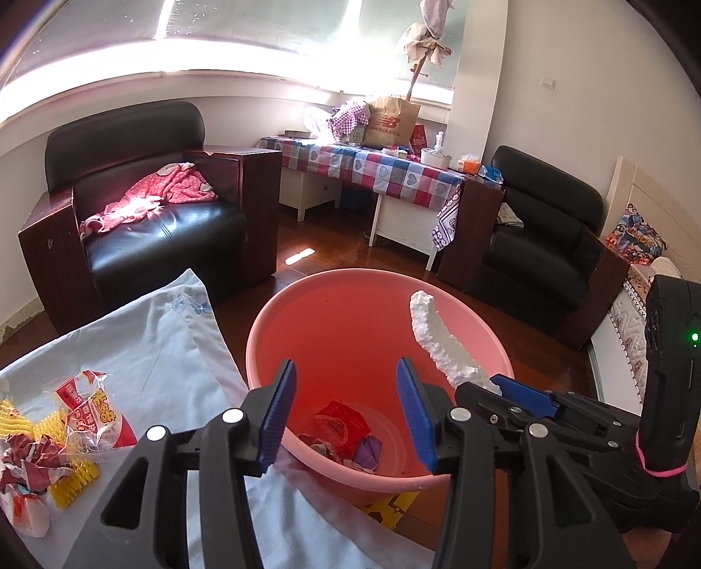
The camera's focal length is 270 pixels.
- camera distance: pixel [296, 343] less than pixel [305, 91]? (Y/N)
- Y
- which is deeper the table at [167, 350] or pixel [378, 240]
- My answer is pixel [378, 240].
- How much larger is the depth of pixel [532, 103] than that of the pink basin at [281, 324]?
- by 34.4 inches
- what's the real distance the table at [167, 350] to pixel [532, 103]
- 83.3 inches
